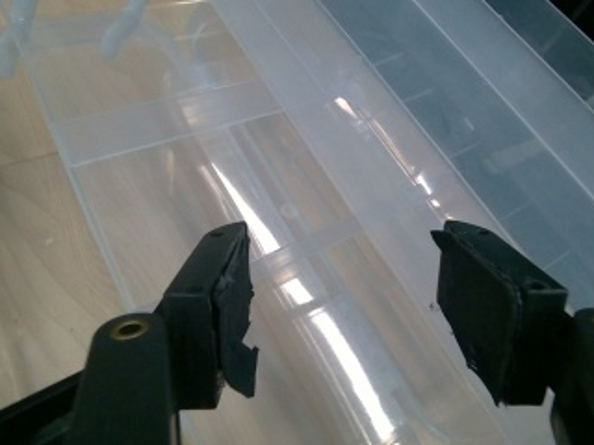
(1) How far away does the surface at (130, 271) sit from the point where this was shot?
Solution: 28.5 centimeters.
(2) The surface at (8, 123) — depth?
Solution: Estimated at 32.0 centimeters.
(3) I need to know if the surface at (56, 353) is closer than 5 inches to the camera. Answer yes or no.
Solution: no
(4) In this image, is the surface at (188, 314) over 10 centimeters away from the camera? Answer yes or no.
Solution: no
